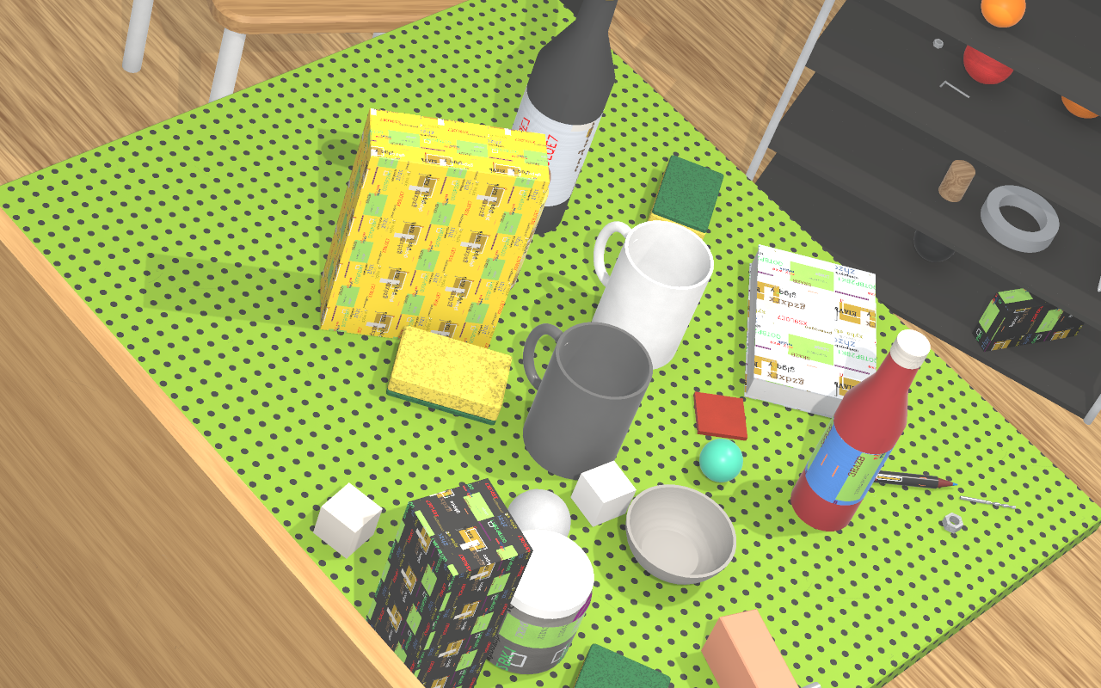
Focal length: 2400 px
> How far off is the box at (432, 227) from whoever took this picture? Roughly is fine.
approx. 2.1 m
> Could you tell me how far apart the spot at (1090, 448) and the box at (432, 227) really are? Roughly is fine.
approx. 1.7 m
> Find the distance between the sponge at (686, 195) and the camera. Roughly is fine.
approx. 2.4 m
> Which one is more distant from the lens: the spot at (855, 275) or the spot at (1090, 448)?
the spot at (1090, 448)
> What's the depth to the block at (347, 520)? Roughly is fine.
approx. 2.0 m
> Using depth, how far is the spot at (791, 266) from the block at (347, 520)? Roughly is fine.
approx. 0.6 m
